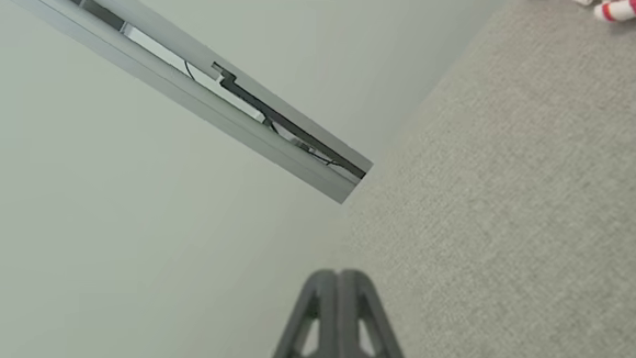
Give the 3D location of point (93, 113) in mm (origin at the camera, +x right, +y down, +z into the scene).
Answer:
(-292, -83, 731)

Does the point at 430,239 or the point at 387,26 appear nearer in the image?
the point at 430,239

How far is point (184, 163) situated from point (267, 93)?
5.85 inches

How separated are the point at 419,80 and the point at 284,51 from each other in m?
0.183

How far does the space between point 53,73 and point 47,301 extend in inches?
13.78

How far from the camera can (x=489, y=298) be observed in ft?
0.723

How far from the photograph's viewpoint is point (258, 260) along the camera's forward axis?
2.690 feet

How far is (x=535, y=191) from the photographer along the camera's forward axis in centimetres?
23.6

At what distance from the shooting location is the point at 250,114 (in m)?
0.761

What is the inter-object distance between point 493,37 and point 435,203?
14.4cm

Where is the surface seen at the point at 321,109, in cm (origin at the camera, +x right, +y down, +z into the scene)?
(0.6, -9.3, 75.1)

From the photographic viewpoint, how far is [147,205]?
2.554 feet

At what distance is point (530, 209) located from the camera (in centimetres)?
23.3

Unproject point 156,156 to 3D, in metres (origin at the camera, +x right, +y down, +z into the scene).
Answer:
(-0.220, -0.029, 0.755)

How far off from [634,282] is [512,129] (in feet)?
0.415

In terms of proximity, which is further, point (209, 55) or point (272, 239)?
point (272, 239)

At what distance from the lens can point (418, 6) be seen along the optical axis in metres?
0.708

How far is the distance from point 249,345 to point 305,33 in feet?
1.357

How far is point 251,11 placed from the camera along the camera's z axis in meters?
0.702

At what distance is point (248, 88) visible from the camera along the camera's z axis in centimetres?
73.7

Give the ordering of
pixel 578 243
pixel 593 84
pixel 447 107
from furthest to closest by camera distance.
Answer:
pixel 447 107 > pixel 593 84 > pixel 578 243

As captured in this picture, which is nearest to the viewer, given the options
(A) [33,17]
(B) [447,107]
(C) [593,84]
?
(C) [593,84]

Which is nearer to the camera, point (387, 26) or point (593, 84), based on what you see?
point (593, 84)
